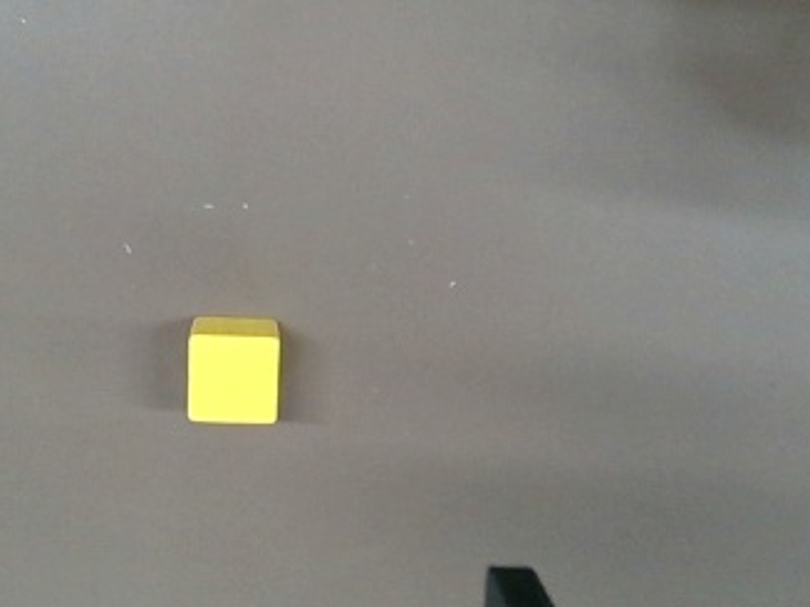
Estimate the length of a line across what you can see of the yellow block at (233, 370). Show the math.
Physical span ≈ 4.9 cm
Edge pixels: (189, 370), (278, 370)
Apparent span = 278 − 189 = 89 px
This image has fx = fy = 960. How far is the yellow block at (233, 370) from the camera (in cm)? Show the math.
Depth = focal length × physical span / apparent span = 960 × 4.9 / 89 = 52.9 cm
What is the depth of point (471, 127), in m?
0.560
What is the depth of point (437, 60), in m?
0.554
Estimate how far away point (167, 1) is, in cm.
55.0
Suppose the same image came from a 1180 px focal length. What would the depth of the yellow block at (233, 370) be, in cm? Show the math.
Depth = focal length × physical span / apparent span = 1180 × 4.9 / 89 = 65.0 cm
